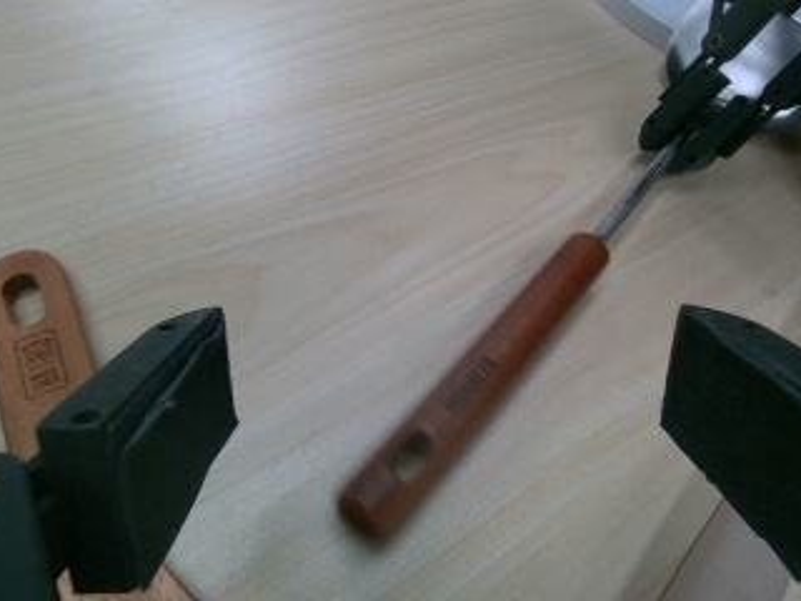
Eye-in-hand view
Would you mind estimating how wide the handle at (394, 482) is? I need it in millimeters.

I'd put it at 17 millimeters.

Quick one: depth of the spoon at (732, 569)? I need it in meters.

0.155 meters.

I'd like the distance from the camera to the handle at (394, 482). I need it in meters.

Maybe 0.148 meters.

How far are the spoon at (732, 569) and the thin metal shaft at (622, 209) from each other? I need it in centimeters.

Looks like 13.7 centimeters.

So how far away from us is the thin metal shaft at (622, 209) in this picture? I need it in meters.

Estimated at 0.228 meters.

